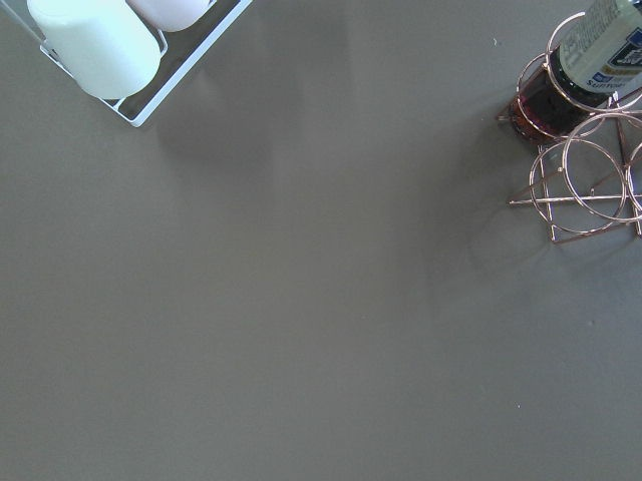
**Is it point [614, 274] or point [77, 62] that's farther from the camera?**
point [614, 274]

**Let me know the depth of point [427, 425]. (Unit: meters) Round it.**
0.44

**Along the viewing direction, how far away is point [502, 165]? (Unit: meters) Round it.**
0.47

